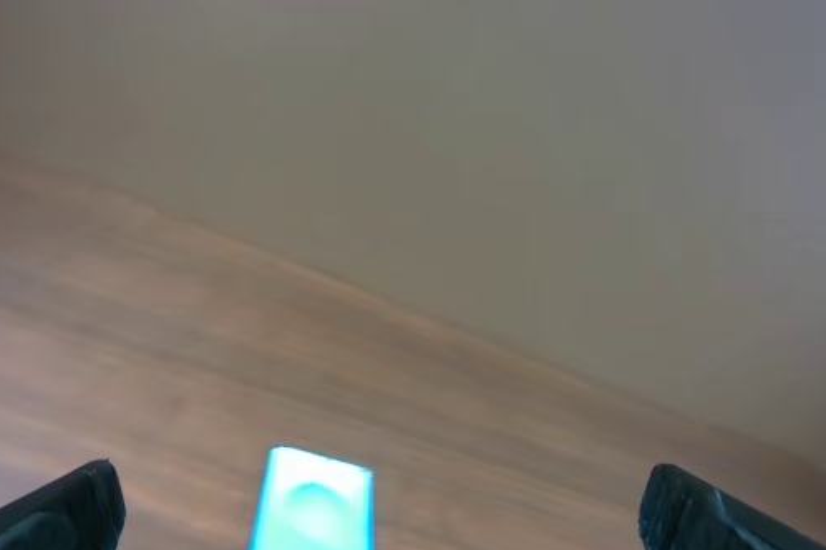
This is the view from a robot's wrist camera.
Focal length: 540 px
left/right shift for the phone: left: 45 mm
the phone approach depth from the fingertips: 157 mm
